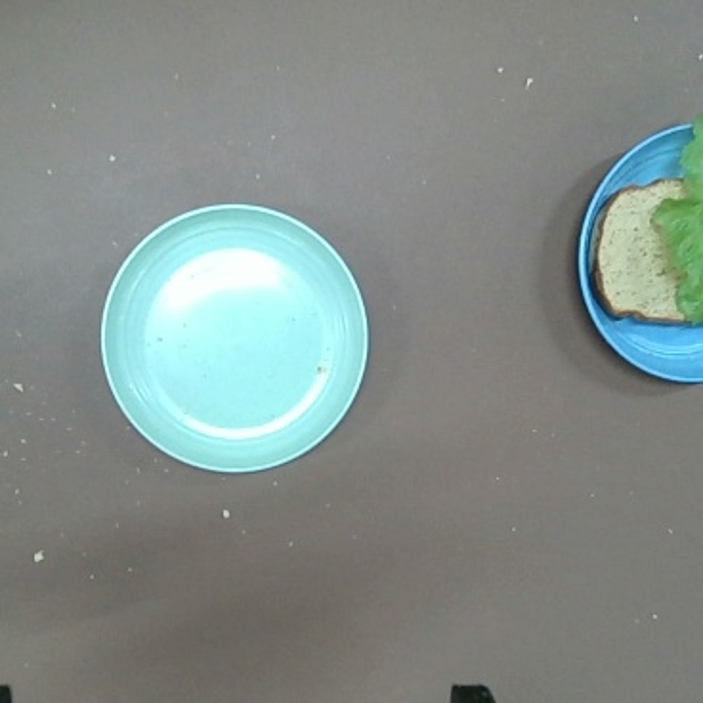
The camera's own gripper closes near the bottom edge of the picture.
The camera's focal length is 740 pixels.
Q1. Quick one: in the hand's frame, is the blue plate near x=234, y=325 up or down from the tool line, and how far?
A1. 99 millimetres up

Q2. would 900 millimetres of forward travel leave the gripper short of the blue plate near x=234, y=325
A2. no

